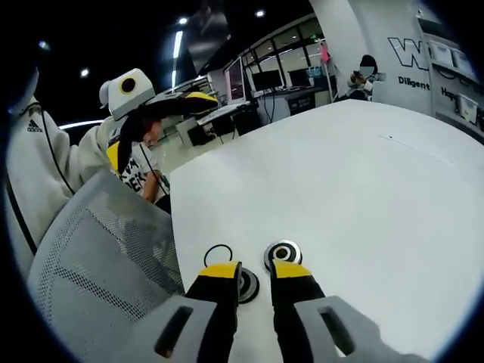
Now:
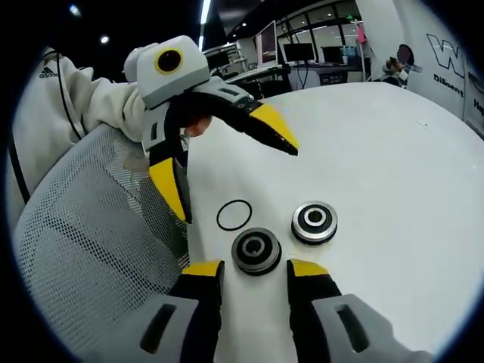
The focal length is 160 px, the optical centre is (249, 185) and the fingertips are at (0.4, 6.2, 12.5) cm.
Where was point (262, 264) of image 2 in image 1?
[244, 294]
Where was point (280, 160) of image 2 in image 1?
[252, 198]
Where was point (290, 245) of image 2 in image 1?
[265, 277]
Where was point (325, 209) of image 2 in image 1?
[290, 246]
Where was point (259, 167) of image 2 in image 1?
[233, 211]
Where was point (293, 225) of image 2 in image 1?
[265, 262]
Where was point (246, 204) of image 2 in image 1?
[227, 248]
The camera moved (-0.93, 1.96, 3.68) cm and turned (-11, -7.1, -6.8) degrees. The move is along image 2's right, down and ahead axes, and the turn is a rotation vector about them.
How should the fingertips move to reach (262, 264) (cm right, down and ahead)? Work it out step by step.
Match in image 1: (244, 294)
Lens distortion: too large to triangulate
Estimated depth ≈ 11.7 cm
Right of the camera ≈ 1.1 cm
Down from the camera ≈ 6.3 cm
From the fingertips = (right, down, depth) − fingertips = (1.1, 6.3, 11.7) − (0.4, 6.2, 12.5) = (0.7, 0.1, -0.8) cm
If I closed now, would that point be between the fingertips? yes
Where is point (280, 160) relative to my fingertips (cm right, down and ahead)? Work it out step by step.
Match in image 1: (252, 198)
Lens distortion: small
With the camera's turn undone = (252, 198) rotated by (11, 7.1, 6.8) degrees = (272, 169)
Shift in y = 169 − 160 = 9 px, too small to triangulate
Estimated depth ≈ 23.5 cm
Right of the camera = (x − centre x) × depth / focal length = (280 − 249) × 23.5 / 160 = 4.6 cm
Down from the camera = (y − centre y) × depth / focal length = (160 − 185) × 23.5 / 160 = -3.7 cm
From the fingertips = (right, down, depth) − fingertips = (4.6, -3.7, 23.5) − (0.4, 6.2, 12.5) = (4.2, -9.9, 11.0) cm
If I closed now, would that point be between the fingertips? no
